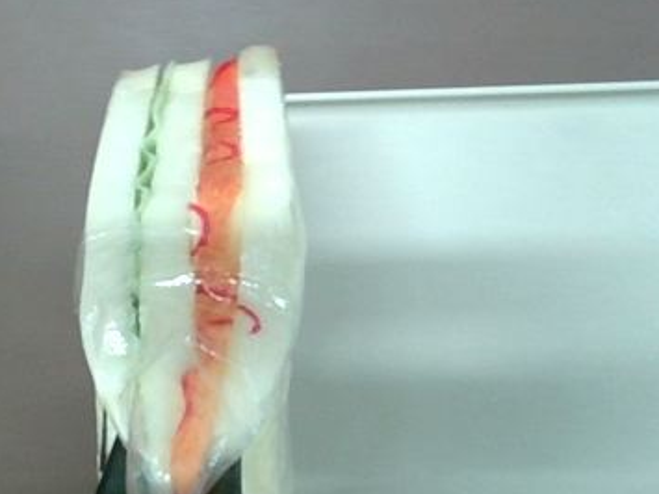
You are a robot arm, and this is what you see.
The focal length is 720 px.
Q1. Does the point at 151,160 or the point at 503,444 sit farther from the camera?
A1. It would be the point at 503,444.

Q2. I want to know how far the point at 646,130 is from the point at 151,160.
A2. My estimate is 23.6 centimetres.

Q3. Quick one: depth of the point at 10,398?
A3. It's 31.8 centimetres away.

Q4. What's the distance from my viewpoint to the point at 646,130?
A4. Maybe 32.2 centimetres.

